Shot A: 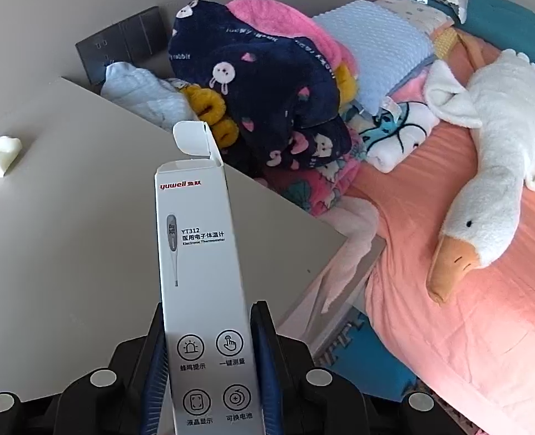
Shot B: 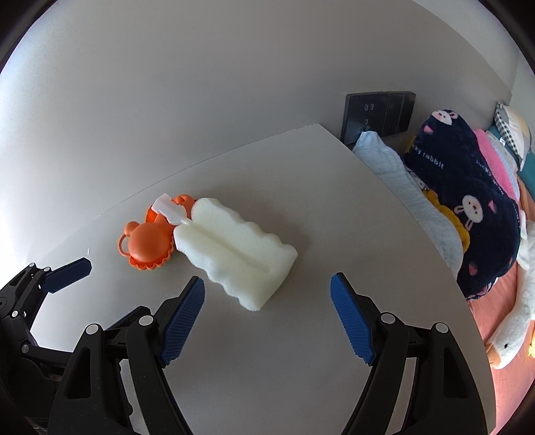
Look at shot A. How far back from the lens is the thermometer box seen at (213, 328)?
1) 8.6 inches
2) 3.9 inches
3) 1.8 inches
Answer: 2) 3.9 inches
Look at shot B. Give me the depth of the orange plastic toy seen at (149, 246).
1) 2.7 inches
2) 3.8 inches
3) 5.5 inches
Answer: 3) 5.5 inches
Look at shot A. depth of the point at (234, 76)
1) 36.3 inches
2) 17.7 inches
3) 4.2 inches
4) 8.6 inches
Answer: 2) 17.7 inches
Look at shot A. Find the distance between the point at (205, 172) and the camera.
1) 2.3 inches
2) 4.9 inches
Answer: 2) 4.9 inches
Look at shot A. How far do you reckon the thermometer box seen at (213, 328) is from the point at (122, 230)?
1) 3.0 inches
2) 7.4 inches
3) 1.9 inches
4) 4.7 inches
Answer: 2) 7.4 inches
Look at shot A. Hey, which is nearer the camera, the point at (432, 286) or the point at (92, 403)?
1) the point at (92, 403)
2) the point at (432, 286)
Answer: 1) the point at (92, 403)
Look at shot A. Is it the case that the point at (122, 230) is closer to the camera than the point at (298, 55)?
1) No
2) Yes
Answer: 2) Yes
